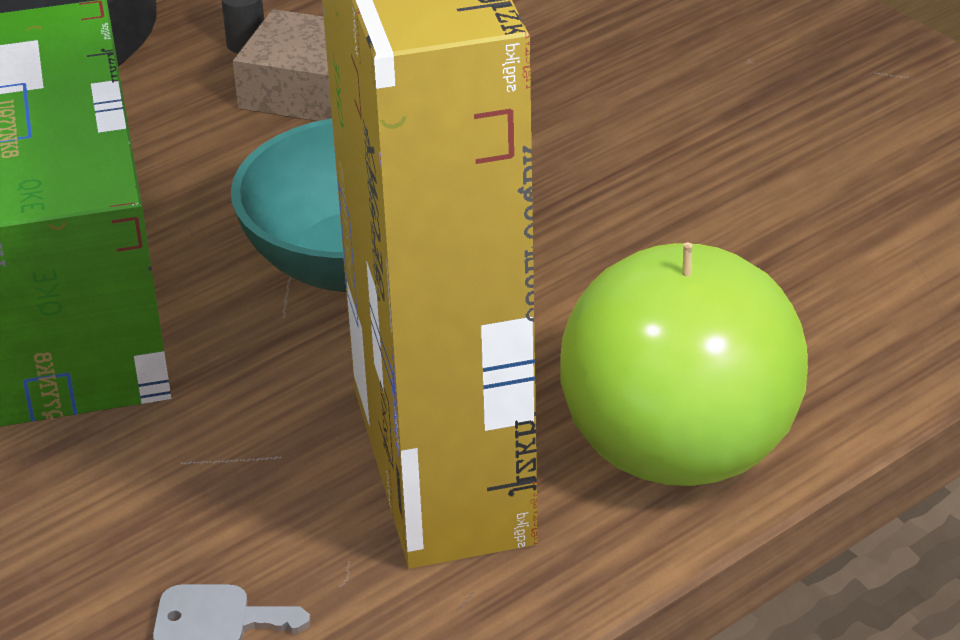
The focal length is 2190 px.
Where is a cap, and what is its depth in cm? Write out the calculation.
Position in the image: (241, 21)
Edges: (224, 27), (260, 23)
Size in the image = sqrt((260 - 224)^2 + (27 - 23)^2) = 36 px
Physical size ≈ 1.4 cm
Distance = focal length * physical size / size in the image = 2190 * 1.4 / 36 = 85.2 cm
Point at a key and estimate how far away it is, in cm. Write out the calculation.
Position in the image: (220, 614)
Edges: (158, 612), (307, 612)
Size in the image = 307 - 158 = 149 px
Physical size ≈ 4.2 cm
Distance = focal length * physical size / size in the image = 2190 * 4.2 / 149 = 61.7 cm
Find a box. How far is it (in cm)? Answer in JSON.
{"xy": [440, 262], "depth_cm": 56.2}
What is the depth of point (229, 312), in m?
0.72
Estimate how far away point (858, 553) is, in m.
1.62
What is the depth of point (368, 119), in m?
0.55
